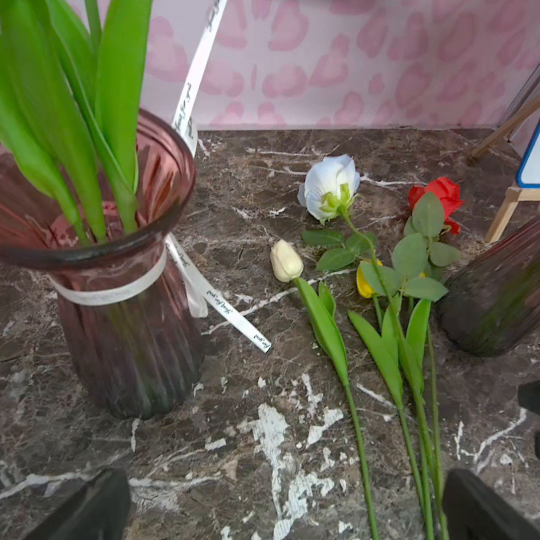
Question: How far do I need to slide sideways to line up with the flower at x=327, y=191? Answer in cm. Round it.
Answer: Around 5 cm to the right.

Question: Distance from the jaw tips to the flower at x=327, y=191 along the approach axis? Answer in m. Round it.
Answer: 0.36 m forward.

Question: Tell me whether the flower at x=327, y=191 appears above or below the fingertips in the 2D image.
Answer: The flower at x=327, y=191 appears above the fingertips in the 2D image.

